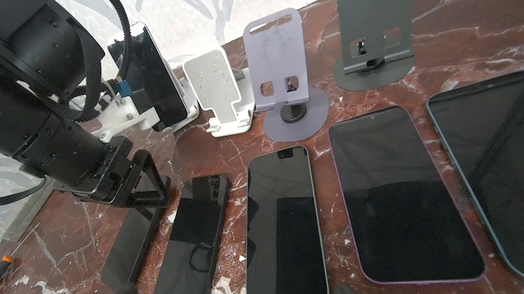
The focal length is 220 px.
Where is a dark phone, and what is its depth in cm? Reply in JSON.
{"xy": [287, 278], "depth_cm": 19.0}
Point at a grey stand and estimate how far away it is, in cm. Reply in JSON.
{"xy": [377, 59], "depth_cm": 23.1}
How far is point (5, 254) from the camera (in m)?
0.492
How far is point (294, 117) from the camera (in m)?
0.277
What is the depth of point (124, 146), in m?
0.242
